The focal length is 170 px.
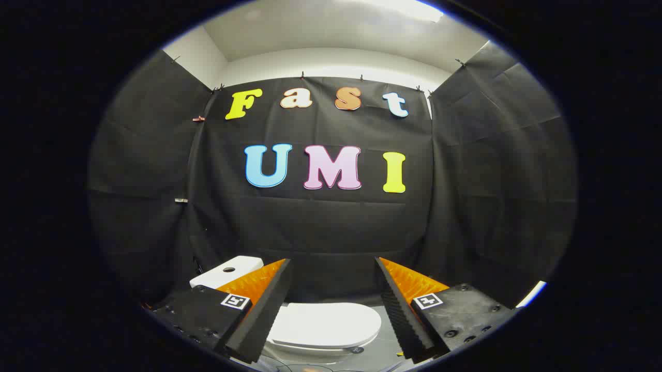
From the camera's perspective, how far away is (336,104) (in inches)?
44.04

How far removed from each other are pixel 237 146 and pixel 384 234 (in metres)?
1.132

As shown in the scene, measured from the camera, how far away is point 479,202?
2.306ft

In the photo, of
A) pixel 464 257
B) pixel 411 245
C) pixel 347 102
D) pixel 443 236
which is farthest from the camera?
pixel 347 102

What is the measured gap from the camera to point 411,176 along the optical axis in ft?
3.421

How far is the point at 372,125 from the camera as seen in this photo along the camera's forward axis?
1098 mm

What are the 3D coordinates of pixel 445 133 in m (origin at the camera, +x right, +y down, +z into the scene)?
(0.844, -0.529, 1.033)

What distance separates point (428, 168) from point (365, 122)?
0.583m

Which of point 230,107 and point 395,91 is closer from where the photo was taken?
point 230,107

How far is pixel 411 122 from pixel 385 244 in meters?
1.060

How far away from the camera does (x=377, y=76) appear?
1.307 meters

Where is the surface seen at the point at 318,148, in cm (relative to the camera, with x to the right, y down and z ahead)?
(-10.6, -31.6, 100.7)

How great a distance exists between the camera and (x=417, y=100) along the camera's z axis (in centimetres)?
122.1

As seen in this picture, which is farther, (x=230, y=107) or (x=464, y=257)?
(x=230, y=107)

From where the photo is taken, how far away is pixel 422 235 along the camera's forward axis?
1003 millimetres

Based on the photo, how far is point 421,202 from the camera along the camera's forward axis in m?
1.024

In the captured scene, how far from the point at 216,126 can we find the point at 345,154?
3.314 ft
